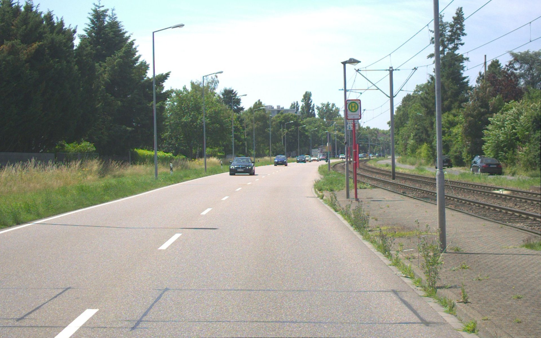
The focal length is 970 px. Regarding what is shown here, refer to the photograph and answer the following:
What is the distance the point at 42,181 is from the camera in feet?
125

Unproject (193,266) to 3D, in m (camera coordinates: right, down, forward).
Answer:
(-1.02, 1.38, 13.24)

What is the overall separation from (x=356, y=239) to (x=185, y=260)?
15.5ft

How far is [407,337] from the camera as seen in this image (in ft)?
27.7

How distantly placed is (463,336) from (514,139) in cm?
7170

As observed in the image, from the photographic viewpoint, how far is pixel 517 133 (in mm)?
77323

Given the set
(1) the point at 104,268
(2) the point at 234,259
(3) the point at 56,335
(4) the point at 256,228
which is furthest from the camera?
(4) the point at 256,228

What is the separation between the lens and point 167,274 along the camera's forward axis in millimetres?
12430

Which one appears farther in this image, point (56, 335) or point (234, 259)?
point (234, 259)

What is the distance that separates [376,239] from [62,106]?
43145mm

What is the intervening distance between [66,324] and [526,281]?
527cm

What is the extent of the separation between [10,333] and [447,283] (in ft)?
15.7

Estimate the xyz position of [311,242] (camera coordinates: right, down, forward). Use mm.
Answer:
(754, 1353, 17094)

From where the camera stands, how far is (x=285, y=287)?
37.4 feet

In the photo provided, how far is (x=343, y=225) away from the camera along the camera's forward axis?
2104 cm

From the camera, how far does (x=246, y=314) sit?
374 inches

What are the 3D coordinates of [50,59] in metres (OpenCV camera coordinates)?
(-13.07, -6.29, 57.69)

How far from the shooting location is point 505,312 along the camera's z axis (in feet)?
29.9

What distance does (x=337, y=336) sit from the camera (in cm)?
836

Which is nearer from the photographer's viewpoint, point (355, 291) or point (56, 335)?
point (56, 335)

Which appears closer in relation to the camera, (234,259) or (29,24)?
(234,259)

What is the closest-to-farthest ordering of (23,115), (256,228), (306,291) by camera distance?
(306,291) → (256,228) → (23,115)

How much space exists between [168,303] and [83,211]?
53.7 feet
